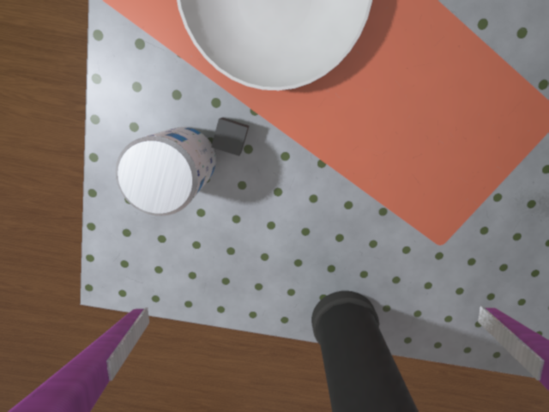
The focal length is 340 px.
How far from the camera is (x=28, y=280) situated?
51.53 inches

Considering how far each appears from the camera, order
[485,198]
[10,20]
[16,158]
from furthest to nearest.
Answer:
1. [16,158]
2. [10,20]
3. [485,198]

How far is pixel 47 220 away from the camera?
4.055 feet

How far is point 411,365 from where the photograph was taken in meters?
1.434

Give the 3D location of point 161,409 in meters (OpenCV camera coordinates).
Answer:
(-0.498, 0.899, 1.502)

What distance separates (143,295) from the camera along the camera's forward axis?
465 mm

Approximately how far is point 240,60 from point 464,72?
249 mm

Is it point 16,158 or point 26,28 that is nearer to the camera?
point 26,28

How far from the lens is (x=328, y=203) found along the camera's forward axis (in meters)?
0.427

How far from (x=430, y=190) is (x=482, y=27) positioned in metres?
0.185

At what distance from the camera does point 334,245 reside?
0.444 m

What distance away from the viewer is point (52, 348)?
1404 mm

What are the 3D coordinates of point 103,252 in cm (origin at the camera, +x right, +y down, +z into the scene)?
(-22.4, 6.1, 44.6)

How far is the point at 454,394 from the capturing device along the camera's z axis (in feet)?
4.860

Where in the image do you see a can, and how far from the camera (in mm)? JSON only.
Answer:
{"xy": [165, 170], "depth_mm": 302}

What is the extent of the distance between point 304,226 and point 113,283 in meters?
0.268

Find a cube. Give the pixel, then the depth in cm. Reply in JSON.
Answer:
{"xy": [230, 136], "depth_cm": 37.0}

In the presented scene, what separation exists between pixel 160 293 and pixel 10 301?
4.156 feet
